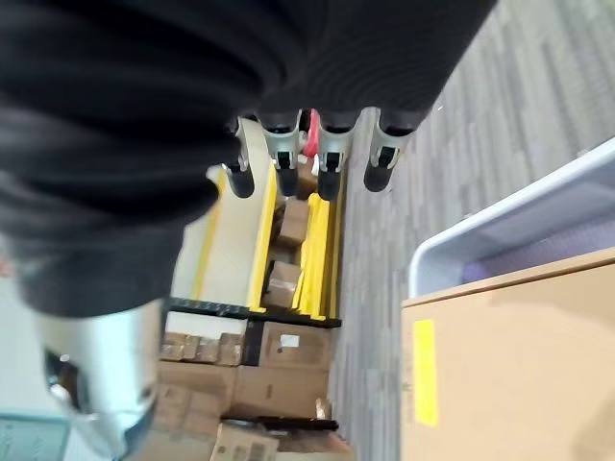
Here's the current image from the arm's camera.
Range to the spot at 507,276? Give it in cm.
I'd say 27.5 cm.
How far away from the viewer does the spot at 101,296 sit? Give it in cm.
I'd estimate 8.0 cm.
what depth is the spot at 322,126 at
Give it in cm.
12.3 cm, roughly.
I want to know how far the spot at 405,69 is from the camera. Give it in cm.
Approximately 7.7 cm.
